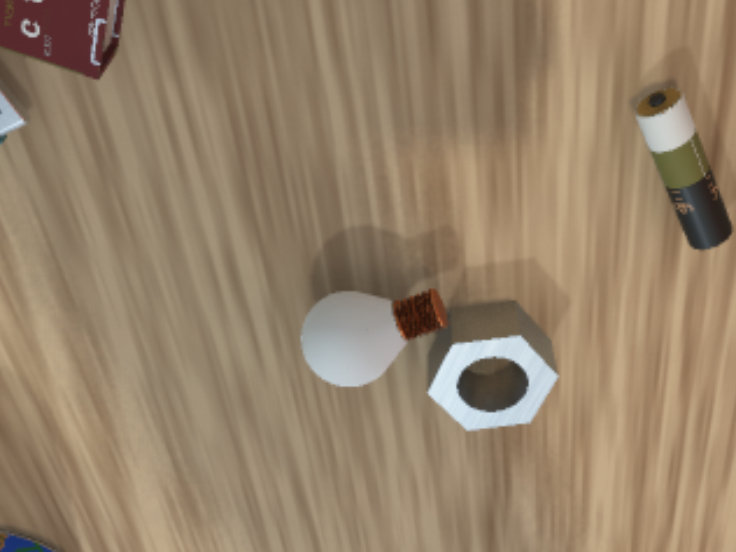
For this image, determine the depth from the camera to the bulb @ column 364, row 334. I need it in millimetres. 291
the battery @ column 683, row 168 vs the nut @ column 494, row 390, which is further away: nut
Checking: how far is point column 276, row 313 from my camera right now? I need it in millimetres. 320
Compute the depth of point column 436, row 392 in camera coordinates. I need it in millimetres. 310
